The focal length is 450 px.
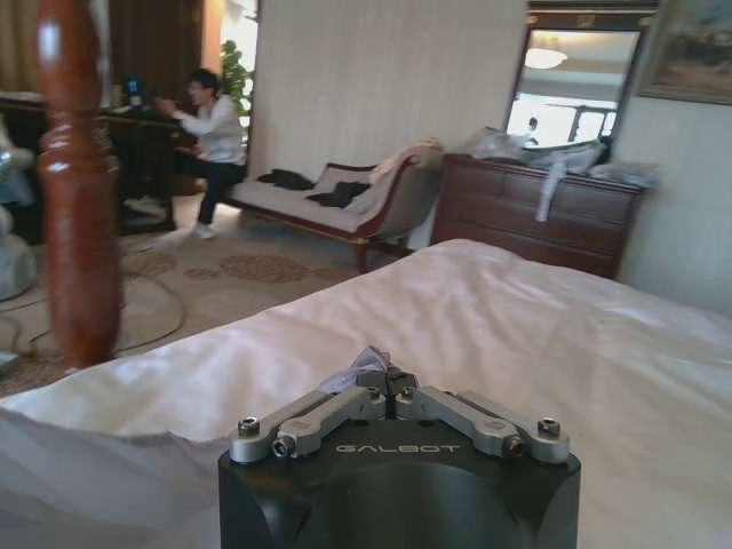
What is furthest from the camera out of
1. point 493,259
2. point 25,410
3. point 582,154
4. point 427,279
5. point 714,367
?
point 582,154

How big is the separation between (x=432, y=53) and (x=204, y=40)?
2.59 metres

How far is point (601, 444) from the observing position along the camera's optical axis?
20.26 inches

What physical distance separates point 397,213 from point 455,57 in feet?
4.20

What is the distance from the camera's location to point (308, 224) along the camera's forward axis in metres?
3.26

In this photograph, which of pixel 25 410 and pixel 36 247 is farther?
pixel 36 247

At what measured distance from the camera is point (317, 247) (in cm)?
362.5

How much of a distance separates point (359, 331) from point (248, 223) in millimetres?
3539

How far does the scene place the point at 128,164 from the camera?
313.2 cm

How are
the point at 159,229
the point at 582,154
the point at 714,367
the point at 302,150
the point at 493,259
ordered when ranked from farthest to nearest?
1. the point at 302,150
2. the point at 159,229
3. the point at 582,154
4. the point at 493,259
5. the point at 714,367

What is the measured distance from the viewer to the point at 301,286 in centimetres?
272.4

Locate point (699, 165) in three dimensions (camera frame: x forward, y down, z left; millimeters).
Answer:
(2664, -677, -2039)

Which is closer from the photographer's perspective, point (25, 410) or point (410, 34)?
point (25, 410)

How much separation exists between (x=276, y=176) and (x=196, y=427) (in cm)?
373.2

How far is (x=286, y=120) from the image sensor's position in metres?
4.11

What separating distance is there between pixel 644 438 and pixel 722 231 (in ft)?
9.36

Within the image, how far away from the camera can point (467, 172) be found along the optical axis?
2877 mm

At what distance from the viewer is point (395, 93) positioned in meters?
3.54

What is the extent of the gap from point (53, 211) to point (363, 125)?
11.054 ft

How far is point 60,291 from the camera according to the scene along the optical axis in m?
0.62

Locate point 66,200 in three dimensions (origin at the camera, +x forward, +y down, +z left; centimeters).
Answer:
(58.8, -10.2, 38.8)

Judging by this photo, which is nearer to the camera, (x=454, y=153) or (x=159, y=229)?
(x=454, y=153)

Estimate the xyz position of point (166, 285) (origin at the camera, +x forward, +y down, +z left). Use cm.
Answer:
(241.5, 4.1, 104.6)
